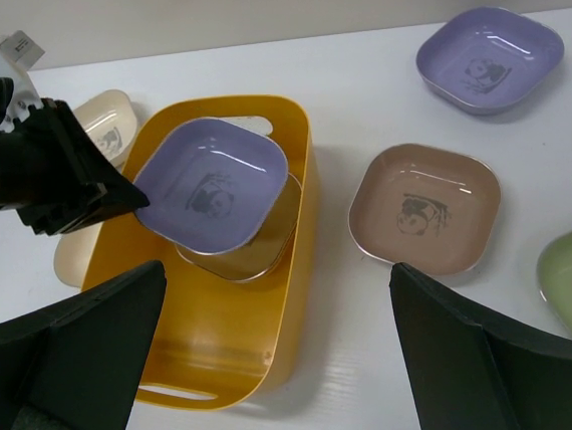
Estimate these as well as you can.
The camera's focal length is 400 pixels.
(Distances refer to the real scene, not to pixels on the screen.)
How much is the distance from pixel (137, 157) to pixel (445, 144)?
approx. 361 millimetres
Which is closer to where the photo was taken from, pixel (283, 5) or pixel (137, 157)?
pixel (137, 157)
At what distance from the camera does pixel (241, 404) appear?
approx. 410 millimetres
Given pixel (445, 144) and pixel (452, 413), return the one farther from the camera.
pixel (445, 144)
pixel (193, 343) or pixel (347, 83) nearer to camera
pixel (193, 343)
